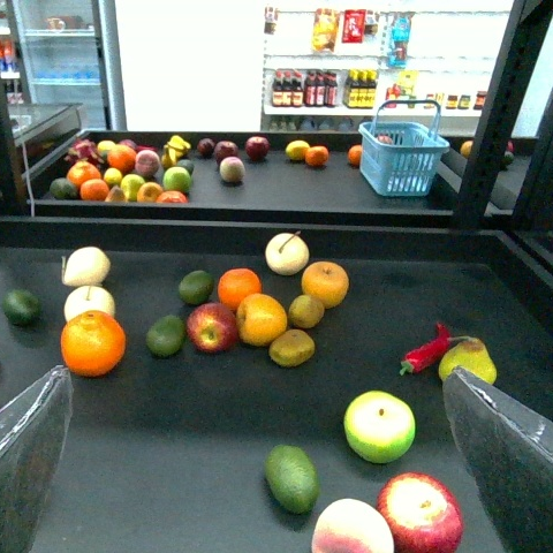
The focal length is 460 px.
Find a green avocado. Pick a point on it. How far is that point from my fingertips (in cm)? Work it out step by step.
Where the fingertips would meet: at (252, 385), depth ≈ 10.0 cm
Green avocado: at (293, 477), depth ≈ 49.7 cm
Forward = object depth − fingertip depth = 49.7 − 10.0 = 39.7 cm
Right of the fingertips ≈ 7.5 cm
Down from the fingertips ≈ 19.0 cm
Distance = √(forward² + right² + down²) = √(39.7² + 7.5² + 19.0²) = 44.6 cm
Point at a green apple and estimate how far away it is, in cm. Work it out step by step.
Position in the image: (379, 424)
Opposite edges: (343, 427), (415, 427)
Size in the image = 415 − 343 = 72 px
True size ≈ 8.2 cm
Depth = focal length × true size ÷ size in the image = 460 × 8.2 ÷ 72 = 52.4 cm
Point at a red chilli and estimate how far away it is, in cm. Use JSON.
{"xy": [426, 348], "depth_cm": 70.7}
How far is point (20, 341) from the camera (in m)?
0.757
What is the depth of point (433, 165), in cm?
131.2
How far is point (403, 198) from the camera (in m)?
1.340
